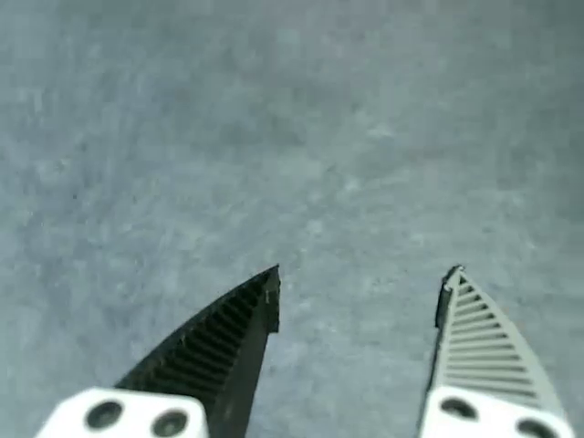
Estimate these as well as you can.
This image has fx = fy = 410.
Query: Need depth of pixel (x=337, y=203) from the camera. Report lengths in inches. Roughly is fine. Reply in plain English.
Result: Pixel (x=337, y=203) has a depth from the camera of 8 inches.
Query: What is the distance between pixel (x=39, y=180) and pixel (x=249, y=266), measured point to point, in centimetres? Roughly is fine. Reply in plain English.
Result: A string stretched from pixel (x=39, y=180) to pixel (x=249, y=266) would measure 12 centimetres.
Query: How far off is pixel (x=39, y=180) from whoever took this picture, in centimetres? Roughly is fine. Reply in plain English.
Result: Looking through the camera, pixel (x=39, y=180) is about 21 centimetres away.
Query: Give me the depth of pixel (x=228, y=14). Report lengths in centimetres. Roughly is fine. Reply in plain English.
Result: Pixel (x=228, y=14) sits 21 centimetres from the camera.
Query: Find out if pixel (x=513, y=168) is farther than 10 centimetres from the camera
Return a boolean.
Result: True
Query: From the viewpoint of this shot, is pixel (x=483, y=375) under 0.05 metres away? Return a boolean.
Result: False
